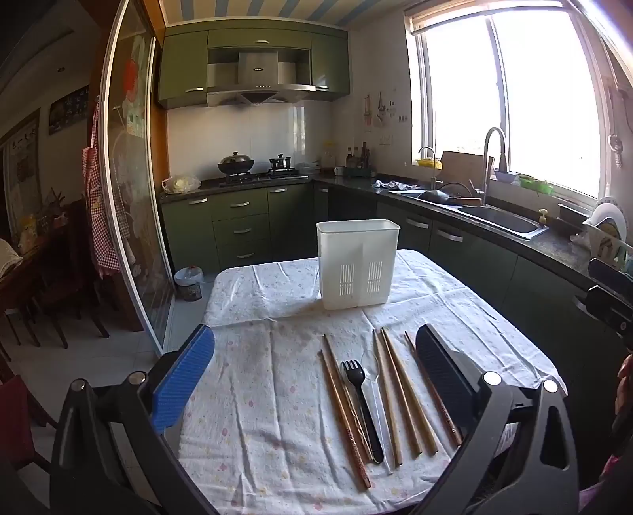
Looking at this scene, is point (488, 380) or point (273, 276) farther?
point (273, 276)

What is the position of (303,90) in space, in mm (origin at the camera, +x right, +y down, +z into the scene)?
(-98, -1462, 1746)

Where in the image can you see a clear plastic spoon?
(372, 368)

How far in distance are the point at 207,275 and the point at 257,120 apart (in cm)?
157.7

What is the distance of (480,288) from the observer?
72.9 cm

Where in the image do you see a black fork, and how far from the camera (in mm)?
(362, 400), 271 mm

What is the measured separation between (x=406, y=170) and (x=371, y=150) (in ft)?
1.52

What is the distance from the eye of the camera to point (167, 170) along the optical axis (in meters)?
1.89

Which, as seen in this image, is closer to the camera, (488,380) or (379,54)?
(488,380)

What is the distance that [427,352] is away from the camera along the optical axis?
0.09 meters

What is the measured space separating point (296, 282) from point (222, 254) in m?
1.58

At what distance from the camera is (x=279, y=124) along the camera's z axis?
2203mm

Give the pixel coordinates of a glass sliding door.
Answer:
(134, 197)

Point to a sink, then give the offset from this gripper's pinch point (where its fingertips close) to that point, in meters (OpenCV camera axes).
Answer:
[503, 218], offset (0.925, -0.235, 0.790)

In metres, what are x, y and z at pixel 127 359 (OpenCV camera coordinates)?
(-1.171, 0.623, 1.091)

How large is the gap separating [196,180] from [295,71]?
5.019 ft

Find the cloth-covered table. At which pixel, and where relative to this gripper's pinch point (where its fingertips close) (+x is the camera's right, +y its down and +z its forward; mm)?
(257,396), offset (-75, 148, 152)

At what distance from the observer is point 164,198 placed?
5.154ft

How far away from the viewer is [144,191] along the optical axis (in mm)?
1304

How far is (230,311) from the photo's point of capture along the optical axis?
459 millimetres

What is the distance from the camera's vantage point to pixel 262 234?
202.9 cm

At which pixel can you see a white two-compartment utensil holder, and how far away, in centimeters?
(358, 264), 42.5 centimeters
